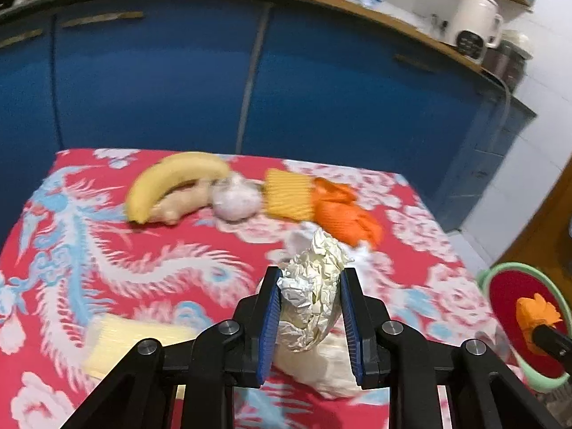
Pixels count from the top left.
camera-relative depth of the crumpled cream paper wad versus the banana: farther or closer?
Closer
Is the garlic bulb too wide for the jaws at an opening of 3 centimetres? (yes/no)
Yes
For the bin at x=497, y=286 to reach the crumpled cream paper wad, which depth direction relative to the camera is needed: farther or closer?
Closer
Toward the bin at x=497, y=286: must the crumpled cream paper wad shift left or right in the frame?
Right
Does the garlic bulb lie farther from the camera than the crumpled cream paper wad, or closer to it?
Farther
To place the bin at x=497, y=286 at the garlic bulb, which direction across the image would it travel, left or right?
Left
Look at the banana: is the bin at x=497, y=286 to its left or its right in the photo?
Right
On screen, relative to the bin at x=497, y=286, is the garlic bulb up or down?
Up
